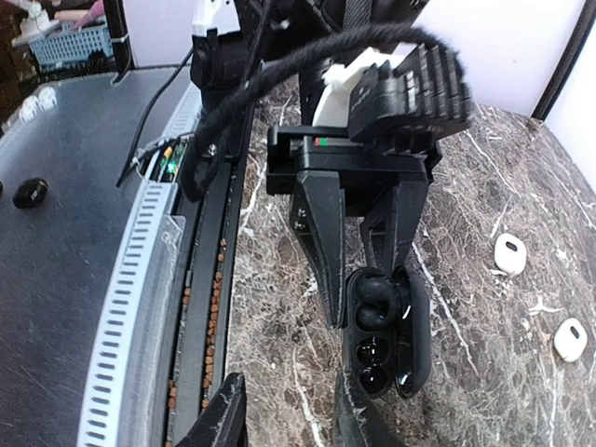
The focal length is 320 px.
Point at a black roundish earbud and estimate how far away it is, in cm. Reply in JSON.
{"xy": [377, 293], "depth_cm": 14.0}
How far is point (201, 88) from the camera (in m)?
0.383
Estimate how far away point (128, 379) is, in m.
0.233
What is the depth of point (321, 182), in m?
0.152
